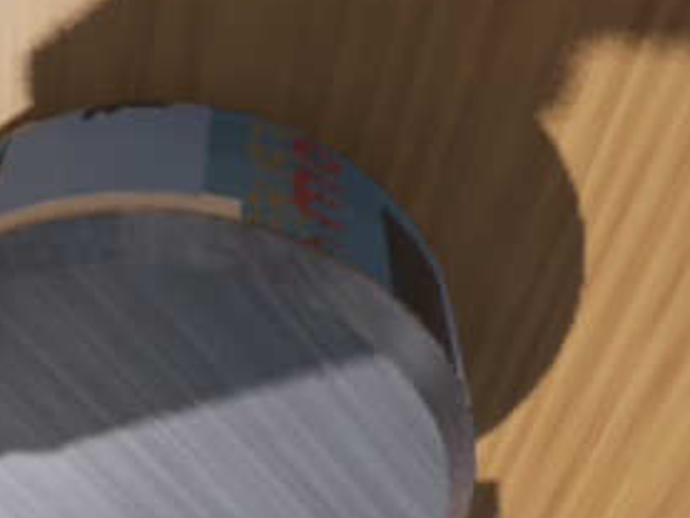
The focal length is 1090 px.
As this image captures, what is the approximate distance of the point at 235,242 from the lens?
120 mm

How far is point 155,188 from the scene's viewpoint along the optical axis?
12.3 centimetres

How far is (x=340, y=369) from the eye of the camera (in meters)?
0.127

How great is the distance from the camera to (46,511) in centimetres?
13.9

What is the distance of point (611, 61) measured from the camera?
147mm

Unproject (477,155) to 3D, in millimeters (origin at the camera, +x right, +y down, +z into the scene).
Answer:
(17, -14, 153)

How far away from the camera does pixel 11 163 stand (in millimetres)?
133

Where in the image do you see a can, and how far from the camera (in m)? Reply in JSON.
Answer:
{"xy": [160, 394], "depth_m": 0.128}

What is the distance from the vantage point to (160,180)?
0.124m

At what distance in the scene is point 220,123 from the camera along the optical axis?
0.138 metres
